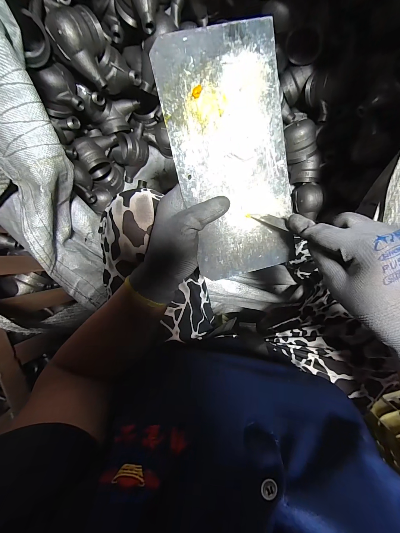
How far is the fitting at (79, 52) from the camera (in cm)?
46.8
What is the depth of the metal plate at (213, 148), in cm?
24.2
